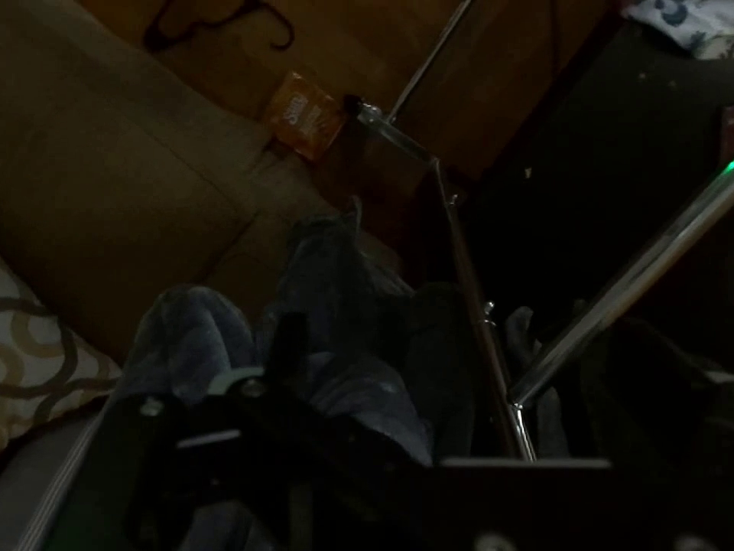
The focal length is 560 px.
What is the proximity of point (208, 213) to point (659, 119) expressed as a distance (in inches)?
24.47

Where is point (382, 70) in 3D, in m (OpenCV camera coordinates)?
(0.032, -0.427, 1.169)

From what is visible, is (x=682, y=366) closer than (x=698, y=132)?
Yes

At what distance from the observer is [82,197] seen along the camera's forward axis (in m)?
0.80

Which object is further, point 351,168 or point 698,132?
point 351,168

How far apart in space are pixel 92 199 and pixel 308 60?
1.882 ft

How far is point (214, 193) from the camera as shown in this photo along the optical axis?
82.6 centimetres

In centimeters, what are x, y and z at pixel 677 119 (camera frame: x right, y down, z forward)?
(39.2, -19.8, 72.1)

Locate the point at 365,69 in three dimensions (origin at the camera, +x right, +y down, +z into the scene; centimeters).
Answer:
(-0.3, -42.9, 117.0)

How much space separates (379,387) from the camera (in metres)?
0.35

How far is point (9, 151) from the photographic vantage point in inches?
30.27

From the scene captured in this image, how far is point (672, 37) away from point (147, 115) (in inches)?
27.36

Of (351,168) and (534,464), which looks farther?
(351,168)

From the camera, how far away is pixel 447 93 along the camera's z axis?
3.777ft

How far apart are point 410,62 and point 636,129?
560 millimetres

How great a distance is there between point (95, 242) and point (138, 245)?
0.199 feet

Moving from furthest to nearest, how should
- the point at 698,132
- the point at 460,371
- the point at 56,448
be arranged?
the point at 56,448
the point at 698,132
the point at 460,371

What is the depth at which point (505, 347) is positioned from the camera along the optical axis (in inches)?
22.19

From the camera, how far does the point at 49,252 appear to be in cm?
82.2

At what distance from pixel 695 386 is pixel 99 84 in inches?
33.35

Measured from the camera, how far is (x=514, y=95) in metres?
1.14

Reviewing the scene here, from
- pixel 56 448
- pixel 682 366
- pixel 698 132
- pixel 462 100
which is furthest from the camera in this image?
pixel 462 100

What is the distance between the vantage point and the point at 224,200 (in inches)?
32.76
